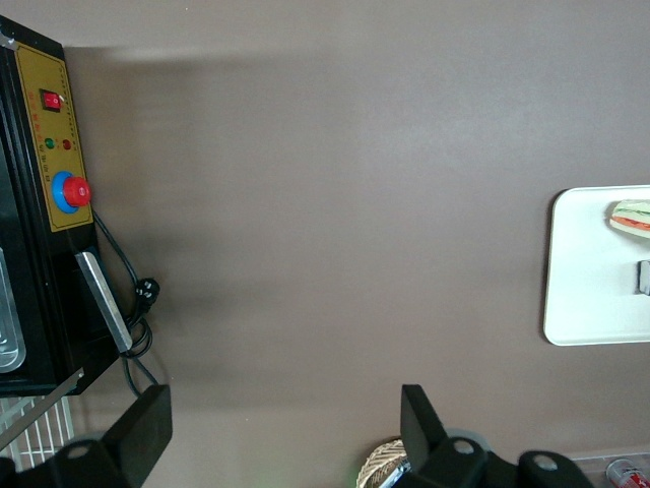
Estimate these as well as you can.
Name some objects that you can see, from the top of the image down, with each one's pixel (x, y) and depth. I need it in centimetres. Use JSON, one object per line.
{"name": "white tray", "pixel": [593, 296], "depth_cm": 61.7}
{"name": "black toaster oven", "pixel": [53, 316], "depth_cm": 46.2}
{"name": "white wire rack", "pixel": [49, 432], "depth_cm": 63.1}
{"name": "wicker basket", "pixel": [383, 468], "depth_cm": 64.2}

